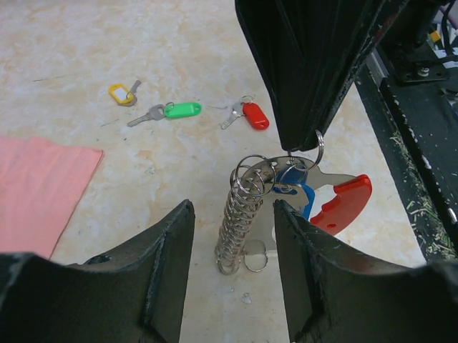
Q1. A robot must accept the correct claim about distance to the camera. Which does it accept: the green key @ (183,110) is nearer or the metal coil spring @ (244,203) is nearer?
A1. The metal coil spring is nearer

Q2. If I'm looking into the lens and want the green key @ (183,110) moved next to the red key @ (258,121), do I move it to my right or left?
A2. Left

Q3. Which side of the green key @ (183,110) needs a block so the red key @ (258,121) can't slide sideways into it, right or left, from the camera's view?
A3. Right

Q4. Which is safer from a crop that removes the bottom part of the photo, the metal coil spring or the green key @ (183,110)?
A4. The green key

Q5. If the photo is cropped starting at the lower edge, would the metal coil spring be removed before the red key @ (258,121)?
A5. Yes

